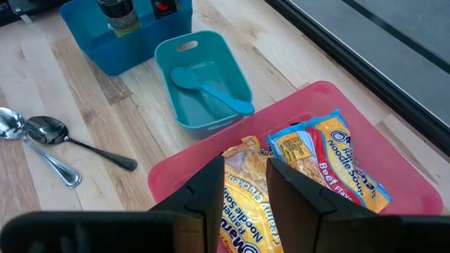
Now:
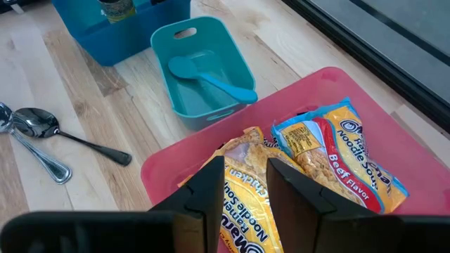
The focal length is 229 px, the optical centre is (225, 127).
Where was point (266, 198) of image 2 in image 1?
[262, 203]
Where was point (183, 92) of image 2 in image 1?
[185, 102]
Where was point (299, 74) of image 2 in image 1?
[294, 85]
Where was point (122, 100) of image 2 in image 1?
[128, 109]
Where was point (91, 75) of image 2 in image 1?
[97, 84]
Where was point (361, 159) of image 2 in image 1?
[348, 167]
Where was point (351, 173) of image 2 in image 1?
[339, 181]
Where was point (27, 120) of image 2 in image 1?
[40, 128]
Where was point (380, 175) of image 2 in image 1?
[365, 182]
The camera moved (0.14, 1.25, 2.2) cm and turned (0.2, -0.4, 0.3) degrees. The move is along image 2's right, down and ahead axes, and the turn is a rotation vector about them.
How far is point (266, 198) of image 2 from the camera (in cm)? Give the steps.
In image 1: (262, 203)
Lens distortion: small
Without the rotation = (262, 203) rotated by (-0.2, 0.4, -0.3) degrees = (264, 204)
Shift in y = 204 − 198 = 6 px, too small to triangulate
Depth by eye ≈ 22.5 cm
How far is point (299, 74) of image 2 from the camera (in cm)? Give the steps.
In image 1: (294, 85)
Lens distortion: small
Without the rotation = (294, 85) rotated by (-0.2, 0.4, -0.3) degrees = (295, 85)
Shift in y = 85 − 74 = 11 px
Pixels from centre = 85 − 127 = -42 px
Depth = (focal length × move down − pixels from centre × move ahead) / shift = (229 × 1.25 − (-42) × 2.2) / 11 = (286.25 − (-92.4)) / 11 = 378.65 / 11 = 34.4 cm
